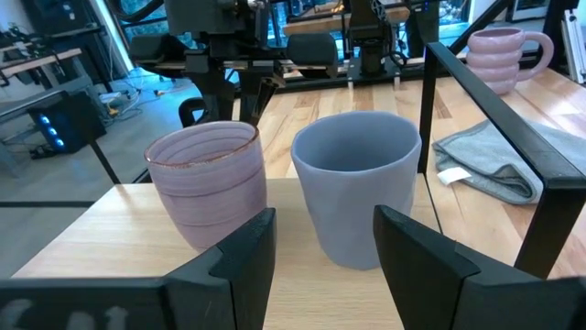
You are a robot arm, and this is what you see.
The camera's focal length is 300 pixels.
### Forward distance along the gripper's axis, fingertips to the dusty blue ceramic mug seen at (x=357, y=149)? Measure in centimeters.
Around 14.5 cm to go.

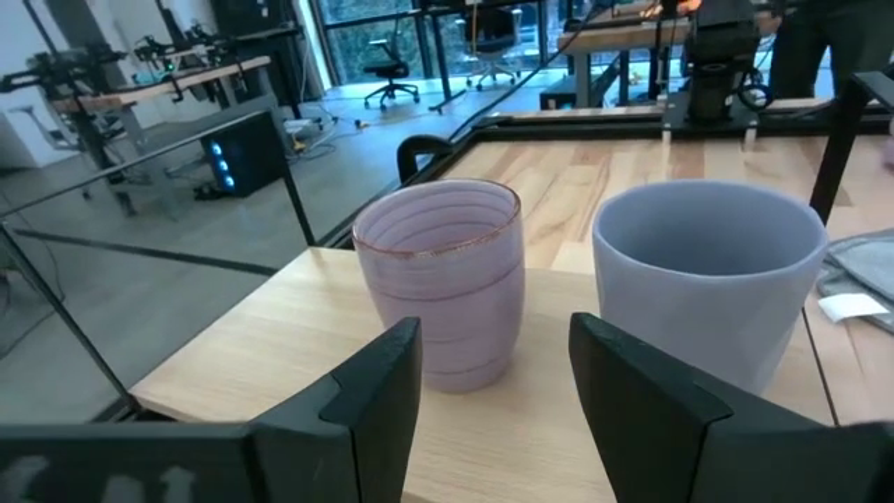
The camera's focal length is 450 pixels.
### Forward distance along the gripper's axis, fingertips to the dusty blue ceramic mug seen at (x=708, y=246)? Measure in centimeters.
Around 12.2 cm to go.

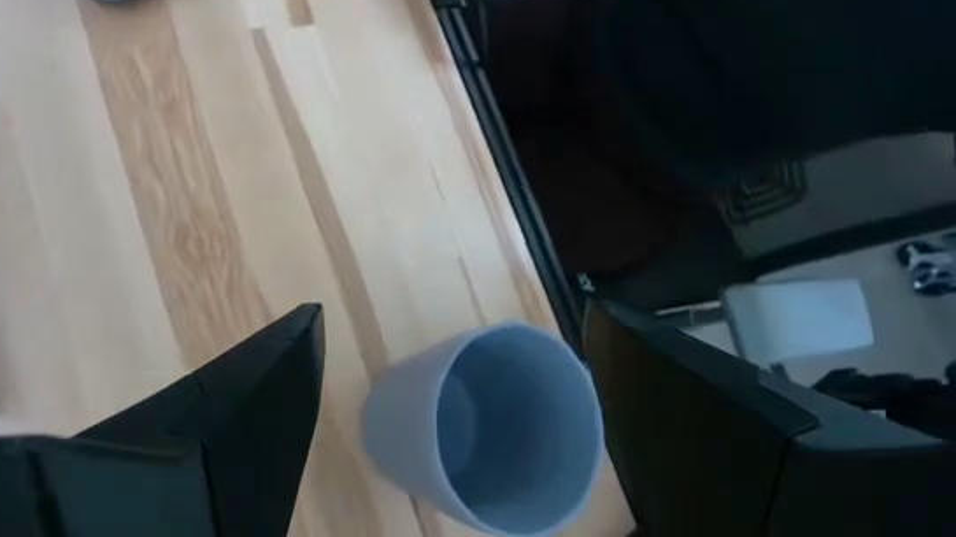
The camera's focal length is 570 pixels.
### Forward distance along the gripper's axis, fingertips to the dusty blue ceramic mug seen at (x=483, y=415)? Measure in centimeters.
Around 17.4 cm to go.

